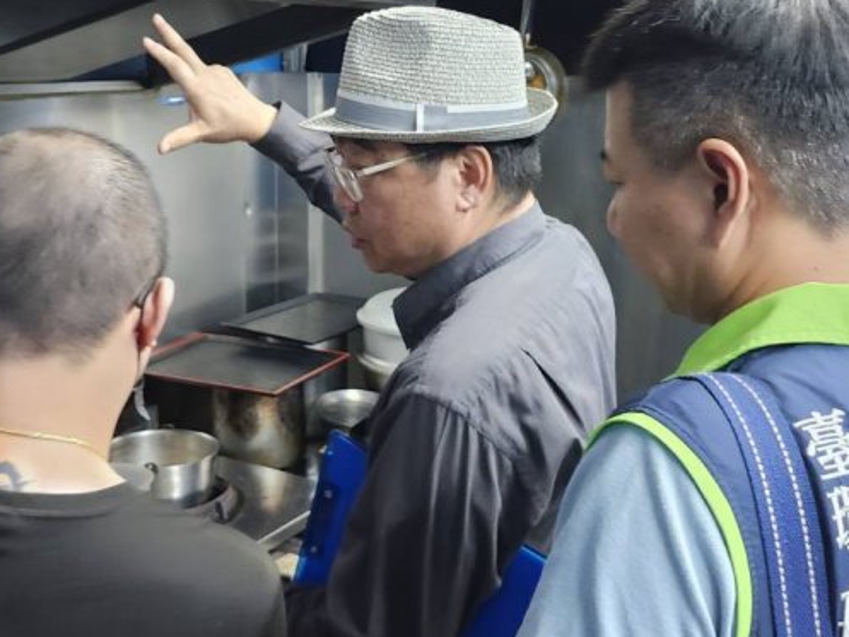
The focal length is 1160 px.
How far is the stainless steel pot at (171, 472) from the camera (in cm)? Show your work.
Opposite edges: (110, 457), (217, 457)
True span ≈ 17.0 cm
Span in pixels = 217 − 110 = 107 px
Depth = focal length × true span ÷ span in pixels = 1160 × 17.0 ÷ 107 = 184.3 cm
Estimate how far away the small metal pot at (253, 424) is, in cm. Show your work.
Opposite edges: (211, 429), (306, 429)
True span ≈ 16.6 cm
Span in pixels = 306 − 211 = 95 px
Depth = focal length × true span ÷ span in pixels = 1160 × 16.6 ÷ 95 = 202.7 cm
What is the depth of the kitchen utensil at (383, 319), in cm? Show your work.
Opposite edges: (389, 288), (389, 362)
True span ≈ 14.8 cm
Span in pixels = 362 − 288 = 74 px
Depth = focal length × true span ÷ span in pixels = 1160 × 14.8 ÷ 74 = 232.0 cm
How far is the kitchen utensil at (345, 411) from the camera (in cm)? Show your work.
Opposite edges: (311, 411), (377, 401)
True span ≈ 12.0 cm
Span in pixels = √((377 − 311)² + (411 − 401)²) = 67 px
Depth = focal length × true span ÷ span in pixels = 1160 × 12.0 ÷ 67 = 207.8 cm
